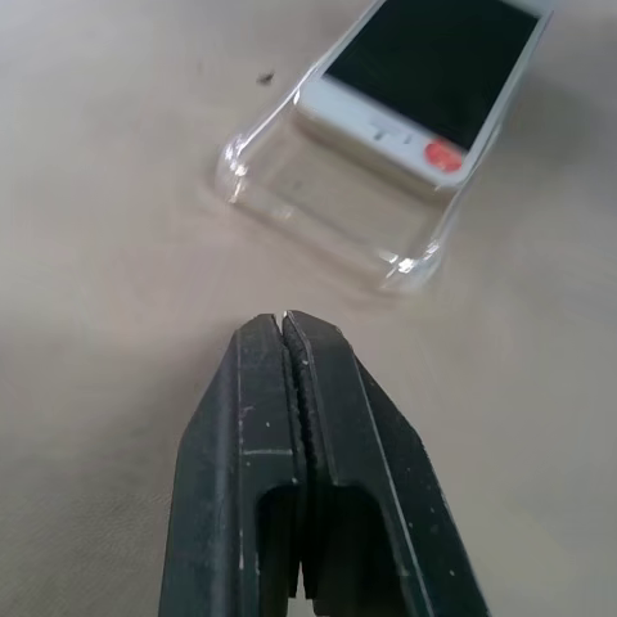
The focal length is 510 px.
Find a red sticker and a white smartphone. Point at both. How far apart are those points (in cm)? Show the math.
Red sticker: pixel (442, 157), depth ≈ 14.4 cm
White smartphone: pixel (417, 86), depth ≈ 15.5 cm
Offset across the image ≈ 2.6 cm
Depth offset = 15.5 − 14.4 = 1.1 cm
Total distance = √(offset across the image² + depth offset²) = √(2.6² + 1.1²) = 2.8 cm
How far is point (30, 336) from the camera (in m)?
0.099
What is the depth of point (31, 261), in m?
0.108
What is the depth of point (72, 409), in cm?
9.3
